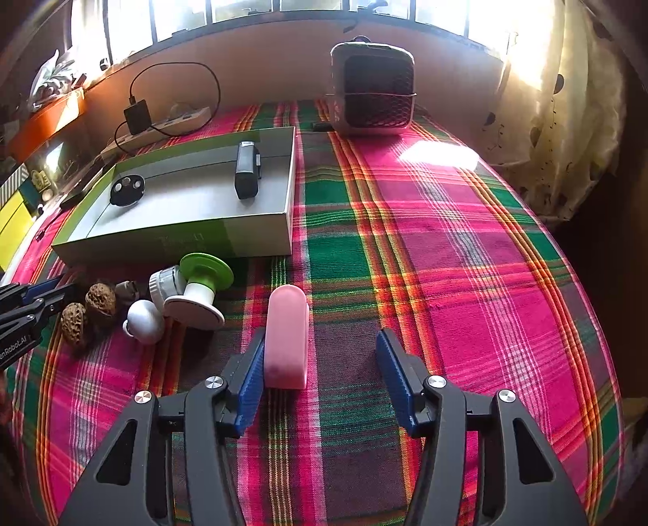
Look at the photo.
- the green cardboard box @ x=162, y=243 z distance from camera: 14.0 cm
- depth reading for the round black remote @ x=127, y=189: 19.9 cm
- the pink block @ x=286, y=336 depth estimate: 10.3 cm
- range to the green-and-white spool @ x=200, y=289: 11.7 cm
- the small fan heater @ x=374, y=91 depth (from camera): 23.8 cm
- viewer distance to the white knob @ x=143, y=316: 10.9 cm
